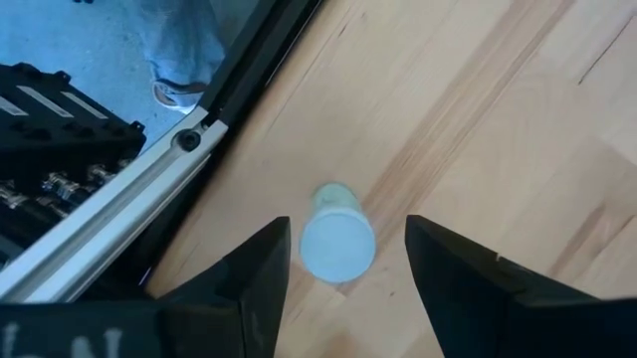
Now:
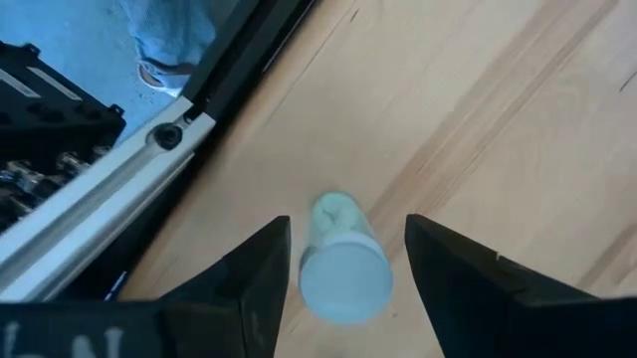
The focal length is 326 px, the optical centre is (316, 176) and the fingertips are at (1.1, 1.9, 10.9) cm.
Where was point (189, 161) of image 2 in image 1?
[207, 161]
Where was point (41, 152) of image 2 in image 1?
[75, 165]
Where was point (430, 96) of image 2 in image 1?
[410, 98]
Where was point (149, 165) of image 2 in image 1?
[172, 166]
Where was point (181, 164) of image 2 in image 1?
[200, 164]
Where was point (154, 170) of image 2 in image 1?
[178, 169]
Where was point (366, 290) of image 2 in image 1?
[354, 254]
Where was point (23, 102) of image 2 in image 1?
[59, 122]
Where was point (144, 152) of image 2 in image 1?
[169, 154]
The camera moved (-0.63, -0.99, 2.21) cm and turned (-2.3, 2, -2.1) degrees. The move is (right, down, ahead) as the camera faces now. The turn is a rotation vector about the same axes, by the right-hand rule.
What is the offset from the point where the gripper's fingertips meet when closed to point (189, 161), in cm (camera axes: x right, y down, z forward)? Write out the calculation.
Same point in image 1: (207, 161)
Lens distortion: small
Without the rotation = (207, 161) rotated by (2.3, -2, 2.1) degrees = (195, 143)
Disparity in y = 143 − 161 = -18 px
Pixels from centre = 143 − 176 = -33 px
Depth = (focal length × move down − pixels from centre × move ahead) ÷ disparity = (326 × (-0.99) − (-33) × 2.21) ÷ (-18) = (-322.74 − (-72.93)) ÷ (-18) = -249.81 ÷ (-18) = 13.9 cm
Right of the camera = (x − centre x) × depth ÷ focal length = (189 − 316) × 13.9 ÷ 326 = -5.4 cm
Down from the camera = (y − centre y) × depth ÷ focal length = (161 − 176) × 13.9 ÷ 326 = -0.6 cm
From the fingertips = (right, down, depth) − fingertips = (-5.4, -0.6, 13.9) − (1.1, 1.9, 10.9) = (-6.5, -2.5, 3.0) cm
Between the fingers? no
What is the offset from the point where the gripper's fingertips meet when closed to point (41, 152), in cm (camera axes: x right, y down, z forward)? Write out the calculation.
Same point in image 1: (75, 165)
Lens distortion: small
Without the rotation = (75, 165) rotated by (2.3, -2, 2.1) degrees = (57, 142)
Disparity in x = 57 − 41 = 16 px
Pixels from centre = 57 − 316 = -259 px
Depth = (focal length × move right − pixels from centre × move ahead) ÷ disparity = (326 × (-0.63) − (-259) × 2.21) ÷ 16 = (-205.38 − (-572.39)) ÷ 16 = 367.01 ÷ 16 = 22.9 cm
Right of the camera ≈ -19.7 cm
Down from the camera ≈ -1.7 cm
From the fingertips = (right, down, depth) − fingertips = (-19.7, -1.7, 22.9) − (1.1, 1.9, 10.9) = (-20.8, -3.6, 12.0) cm
Between the fingers? no
